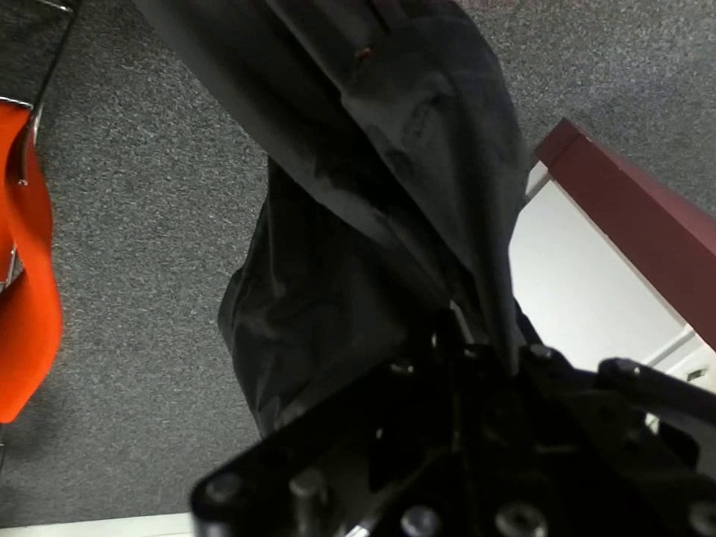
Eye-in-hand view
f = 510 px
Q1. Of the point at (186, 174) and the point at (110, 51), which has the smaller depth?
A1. the point at (110, 51)

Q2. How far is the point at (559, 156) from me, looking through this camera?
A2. approximately 1.78 meters

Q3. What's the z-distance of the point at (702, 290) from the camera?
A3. approximately 1.31 meters

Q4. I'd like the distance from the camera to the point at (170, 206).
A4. approximately 1.60 meters

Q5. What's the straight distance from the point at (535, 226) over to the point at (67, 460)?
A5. approximately 2.31 meters

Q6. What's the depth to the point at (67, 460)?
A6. approximately 2.41 meters

